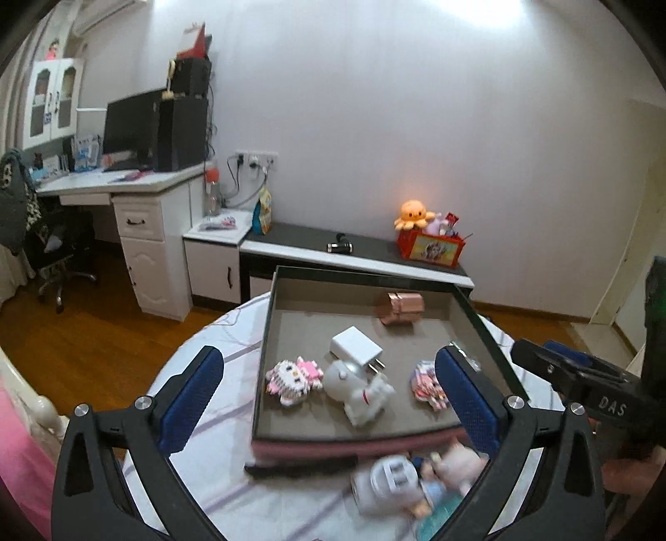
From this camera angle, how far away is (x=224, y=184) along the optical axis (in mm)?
1318

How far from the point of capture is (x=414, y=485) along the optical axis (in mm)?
133

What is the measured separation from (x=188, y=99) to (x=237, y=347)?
1.200 m

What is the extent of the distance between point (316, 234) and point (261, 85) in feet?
2.922

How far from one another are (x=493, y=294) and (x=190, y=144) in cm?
218.1

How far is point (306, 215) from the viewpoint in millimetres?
1420

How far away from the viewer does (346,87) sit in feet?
3.444

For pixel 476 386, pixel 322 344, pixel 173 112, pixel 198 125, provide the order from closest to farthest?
pixel 476 386, pixel 322 344, pixel 173 112, pixel 198 125

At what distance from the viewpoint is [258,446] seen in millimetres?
156

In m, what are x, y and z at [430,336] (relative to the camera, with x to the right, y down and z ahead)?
(0.150, 0.092, 0.345)

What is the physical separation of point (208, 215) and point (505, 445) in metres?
1.461

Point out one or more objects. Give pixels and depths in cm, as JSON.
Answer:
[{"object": "rose-gold can", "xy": [400, 308], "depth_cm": 33.9}, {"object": "pink block kitty", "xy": [294, 379], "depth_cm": 22.6}, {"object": "white charger", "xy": [354, 348], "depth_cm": 27.8}, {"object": "white figurine", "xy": [358, 391], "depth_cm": 20.8}]

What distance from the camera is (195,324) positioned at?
1197 millimetres

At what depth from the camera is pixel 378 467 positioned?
0.150 m

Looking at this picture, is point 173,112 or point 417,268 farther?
point 417,268

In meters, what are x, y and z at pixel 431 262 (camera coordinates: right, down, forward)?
(0.557, -0.060, 1.294)

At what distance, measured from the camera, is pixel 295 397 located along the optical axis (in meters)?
0.215

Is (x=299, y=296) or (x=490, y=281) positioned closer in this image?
(x=299, y=296)
